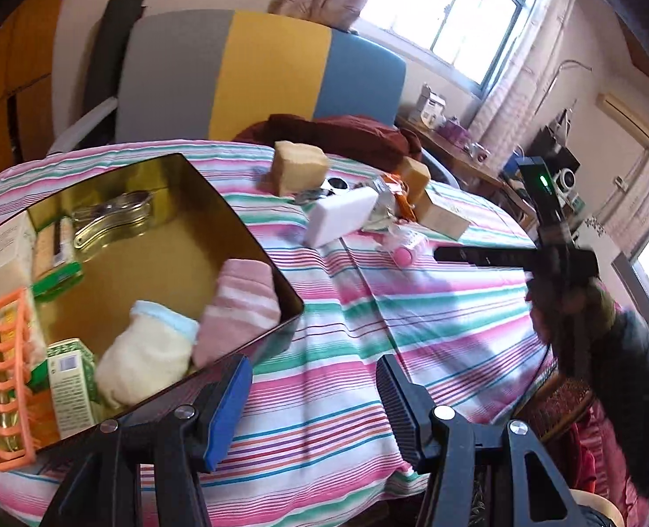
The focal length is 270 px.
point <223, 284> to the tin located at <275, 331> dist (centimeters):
5.0
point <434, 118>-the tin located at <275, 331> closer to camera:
tin located at <275, 331>
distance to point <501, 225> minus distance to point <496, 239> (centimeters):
11.3
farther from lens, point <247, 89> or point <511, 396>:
point <247, 89>
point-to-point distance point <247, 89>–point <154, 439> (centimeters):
102.7
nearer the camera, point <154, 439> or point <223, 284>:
point <154, 439>
